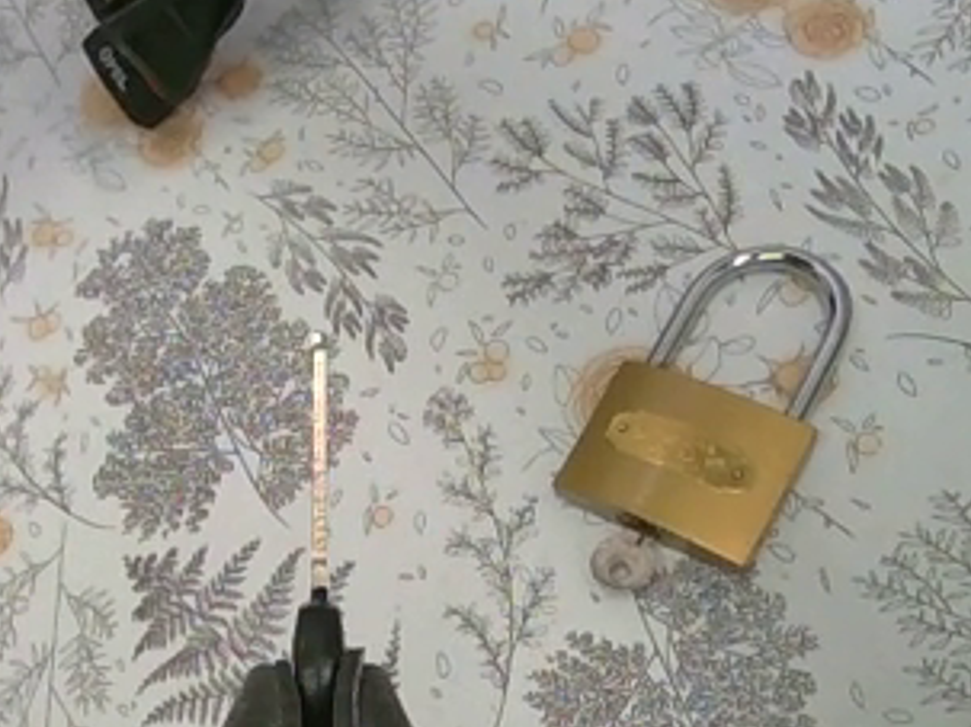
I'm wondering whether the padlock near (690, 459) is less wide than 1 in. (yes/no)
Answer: No.
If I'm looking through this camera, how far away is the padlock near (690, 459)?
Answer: 0.390 m.
